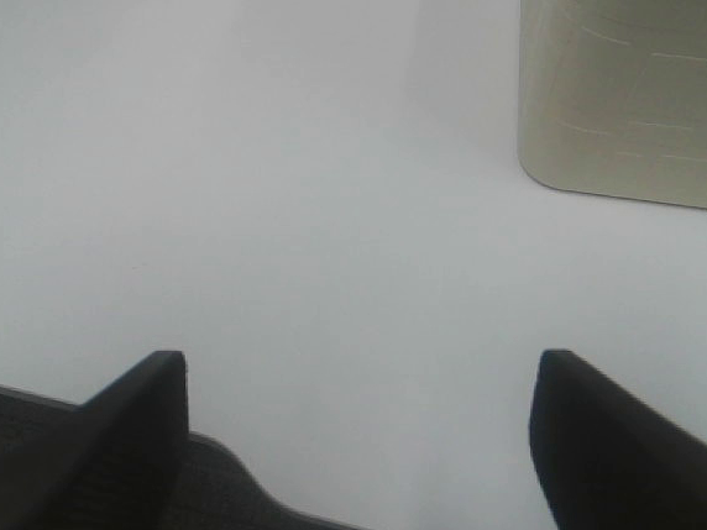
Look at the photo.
point (113, 109) depth estimate (meters): 0.46
deeper object, point (580, 30) vs point (142, 290): point (142, 290)
depth at the beige basket at (638, 77) (meters): 0.32
